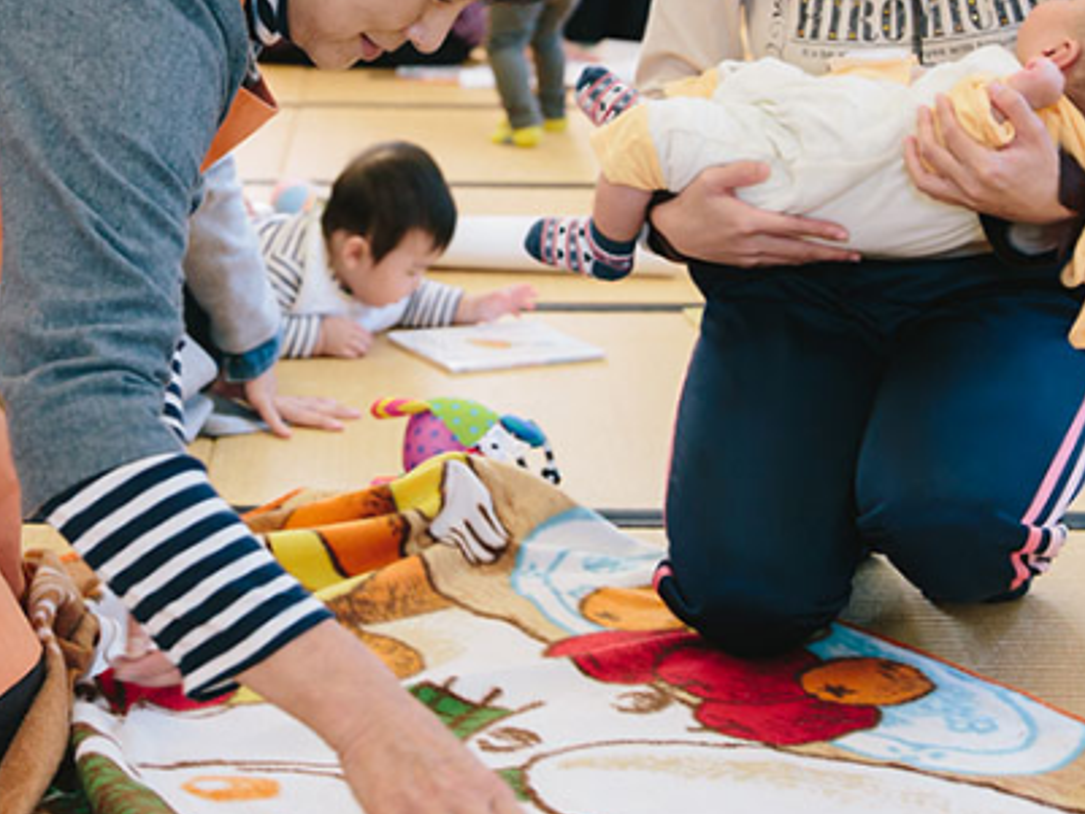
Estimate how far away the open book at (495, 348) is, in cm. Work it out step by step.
Edge pixels: (388, 334), (603, 359)
Physical size ≈ 28.4 cm
Size in the image = √((603 − 388)² + (359 − 334)²) = 216 px
Focal length ≈ 2140 px
Distance = focal length × physical size ÷ size in the image = 2140 × 28.4 ÷ 216 = 281.4 cm
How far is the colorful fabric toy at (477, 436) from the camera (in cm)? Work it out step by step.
Edge pixels: (373, 415), (543, 431)
Physical size ≈ 17.6 cm
Size in the image = √((543 − 373)² + (431 − 415)²) = 171 px
Distance = focal length × physical size ÷ size in the image = 2140 × 17.6 ÷ 171 = 220.3 cm
